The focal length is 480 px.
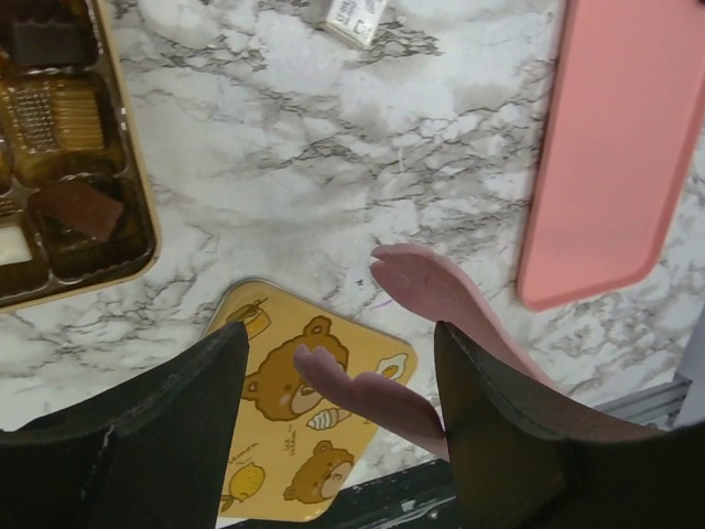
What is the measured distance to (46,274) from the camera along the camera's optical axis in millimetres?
211

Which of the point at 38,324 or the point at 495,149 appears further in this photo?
the point at 495,149

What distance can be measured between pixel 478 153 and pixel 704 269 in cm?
47.2

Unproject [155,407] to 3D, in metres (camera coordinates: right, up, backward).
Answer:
(-0.034, -0.025, -0.082)

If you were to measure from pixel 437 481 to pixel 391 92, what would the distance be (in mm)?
403

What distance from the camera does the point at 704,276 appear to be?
0.64 m

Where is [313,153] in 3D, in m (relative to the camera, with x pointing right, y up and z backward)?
(-0.025, 0.070, -0.304)

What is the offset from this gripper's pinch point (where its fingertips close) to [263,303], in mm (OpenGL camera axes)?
(-54, -5, -166)

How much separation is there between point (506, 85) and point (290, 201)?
188 mm

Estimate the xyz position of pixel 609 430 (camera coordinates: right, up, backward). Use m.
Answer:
(0.036, -0.023, -0.065)

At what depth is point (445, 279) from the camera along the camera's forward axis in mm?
155

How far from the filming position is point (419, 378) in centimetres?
43.2

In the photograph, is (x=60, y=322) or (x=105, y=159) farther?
(x=60, y=322)

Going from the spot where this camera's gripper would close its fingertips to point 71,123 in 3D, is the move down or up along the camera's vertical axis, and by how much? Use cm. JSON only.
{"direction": "up", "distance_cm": 8.2}

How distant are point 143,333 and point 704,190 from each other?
620 mm

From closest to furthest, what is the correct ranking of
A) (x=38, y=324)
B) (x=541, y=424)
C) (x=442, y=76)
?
(x=541, y=424)
(x=38, y=324)
(x=442, y=76)

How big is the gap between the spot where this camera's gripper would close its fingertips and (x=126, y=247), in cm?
13.5

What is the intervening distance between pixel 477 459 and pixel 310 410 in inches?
11.62

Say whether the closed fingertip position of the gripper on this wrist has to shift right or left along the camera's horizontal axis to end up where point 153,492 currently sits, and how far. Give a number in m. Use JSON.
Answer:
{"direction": "left", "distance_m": 0.029}

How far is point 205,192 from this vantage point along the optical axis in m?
0.28

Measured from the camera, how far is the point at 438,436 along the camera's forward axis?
137mm

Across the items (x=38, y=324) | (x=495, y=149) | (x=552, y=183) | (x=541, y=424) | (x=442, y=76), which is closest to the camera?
(x=541, y=424)

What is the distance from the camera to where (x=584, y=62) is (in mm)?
381

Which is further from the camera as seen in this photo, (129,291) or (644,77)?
(644,77)

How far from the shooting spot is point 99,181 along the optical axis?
0.22 meters

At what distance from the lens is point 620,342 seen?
59.3 cm

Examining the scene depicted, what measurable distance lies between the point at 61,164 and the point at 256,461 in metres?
0.25
